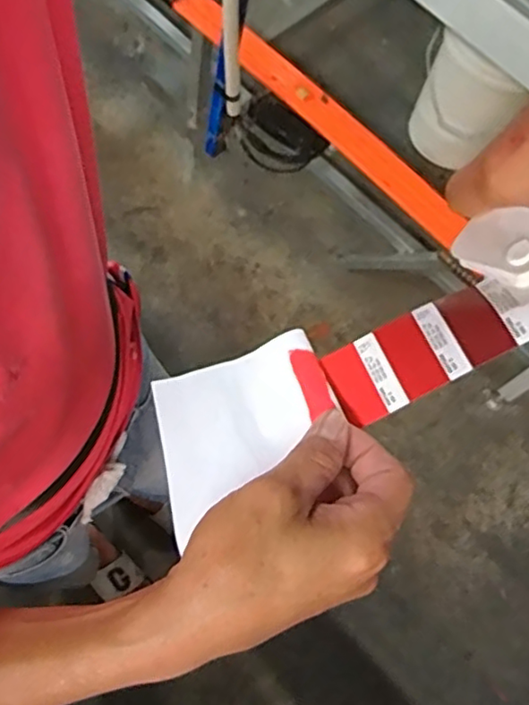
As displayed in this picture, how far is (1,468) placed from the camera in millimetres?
370

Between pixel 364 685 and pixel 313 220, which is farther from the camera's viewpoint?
pixel 313 220

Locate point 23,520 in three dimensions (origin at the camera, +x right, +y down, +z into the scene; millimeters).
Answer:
(-199, 138, 452)

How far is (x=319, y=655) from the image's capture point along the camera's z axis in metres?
1.254

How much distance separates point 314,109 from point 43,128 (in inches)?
44.56

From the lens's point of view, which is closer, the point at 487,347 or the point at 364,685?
the point at 487,347

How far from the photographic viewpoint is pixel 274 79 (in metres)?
1.385

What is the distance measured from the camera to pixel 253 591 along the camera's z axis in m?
0.234

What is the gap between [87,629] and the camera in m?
0.242

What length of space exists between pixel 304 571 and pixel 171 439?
0.118 m

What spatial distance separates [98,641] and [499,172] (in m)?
0.257

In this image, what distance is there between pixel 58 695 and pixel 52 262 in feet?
0.779

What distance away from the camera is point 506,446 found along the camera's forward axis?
1530mm

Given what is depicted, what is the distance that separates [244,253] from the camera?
1.659 metres

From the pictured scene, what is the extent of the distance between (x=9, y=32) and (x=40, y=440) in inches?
8.71

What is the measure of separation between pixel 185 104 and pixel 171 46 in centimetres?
13.1

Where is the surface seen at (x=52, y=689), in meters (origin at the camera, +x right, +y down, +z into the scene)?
(-0.094, 0.151, 0.232)

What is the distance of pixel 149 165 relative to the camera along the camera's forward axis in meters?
1.732

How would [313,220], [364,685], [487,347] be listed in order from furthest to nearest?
[313,220] > [364,685] > [487,347]

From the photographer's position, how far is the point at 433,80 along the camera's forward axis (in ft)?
5.806

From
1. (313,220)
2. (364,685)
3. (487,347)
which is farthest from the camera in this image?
(313,220)

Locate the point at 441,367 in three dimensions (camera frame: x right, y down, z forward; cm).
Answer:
(8.0, 1.2, 30.9)
